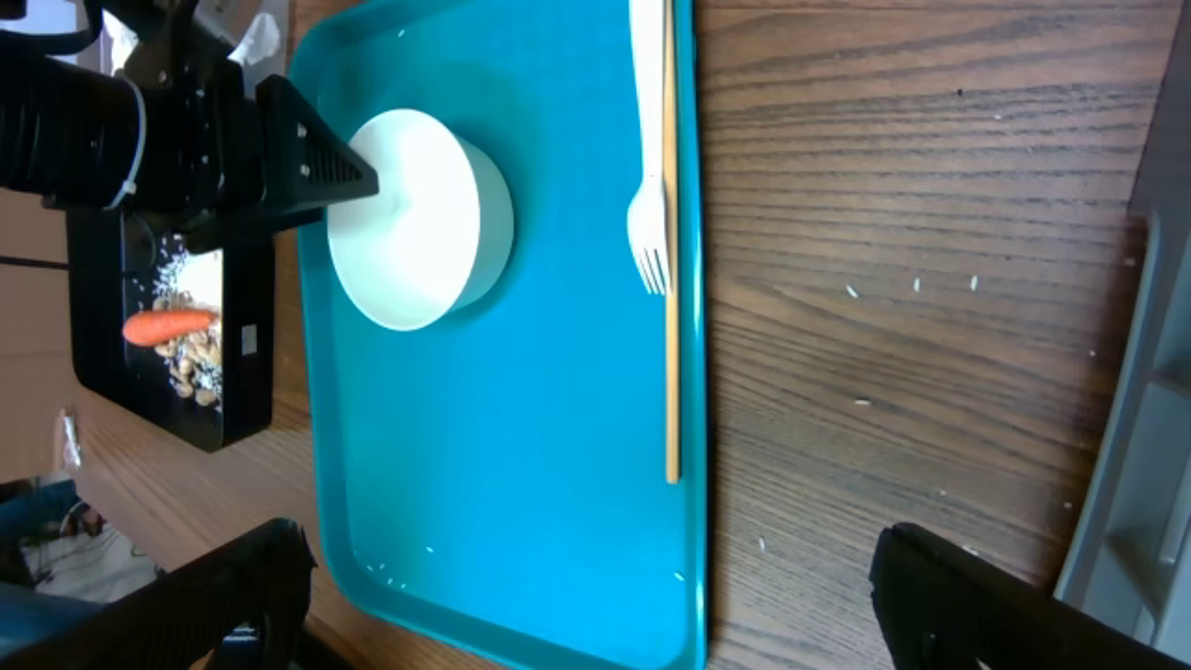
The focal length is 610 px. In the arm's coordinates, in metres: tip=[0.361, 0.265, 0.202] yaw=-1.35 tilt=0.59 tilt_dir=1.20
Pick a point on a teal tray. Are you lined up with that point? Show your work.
Teal tray: pixel (514, 538)
Where the gripper would land: (815, 365)
Error right in the picture ≈ -0.171 m
Error up in the picture ≈ -0.124 m
Picture right, in the arm's axes = (cos(yaw), sin(yaw)) = (cos(-1.35), sin(-1.35)) = (0.219, -0.976)
Picture up, in the arm's axes = (-sin(yaw), cos(yaw)) = (0.976, 0.219)
Move = error right × picture right + error up × picture up = -0.171 × (0.219, -0.976) + (-0.124) × (0.976, 0.219) = (-0.158, 0.140) m
New position = tip + move = (0.361, 0.265) + (-0.158, 0.140) = (0.203, 0.405) m
Length of the move = √((-0.158)² + 0.140²) = 0.211 m
Lined up (within 0.02 m)? 0.211 ≥ 0.02, so no
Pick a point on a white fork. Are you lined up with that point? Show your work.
White fork: pixel (652, 259)
Where the gripper would land: (815, 365)
Error right in the picture ≈ -0.076 m
Error up in the picture ≈ 0.047 m
Picture right, in the arm's axes = (cos(yaw), sin(yaw)) = (cos(-1.35), sin(-1.35)) = (0.219, -0.976)
Picture up, in the arm's axes = (-sin(yaw), cos(yaw)) = (0.976, 0.219)
Move = error right × picture right + error up × picture up = -0.076 × (0.219, -0.976) + 0.047 × (0.976, 0.219) = (0.029, 0.084) m
New position = tip + move = (0.361, 0.265) + (0.029, 0.084) = (0.390, 0.349) m
Length of the move = √(0.029² + 0.084²) = 0.089 m
Lined up (within 0.02 m)? 0.089 ≥ 0.02, so no
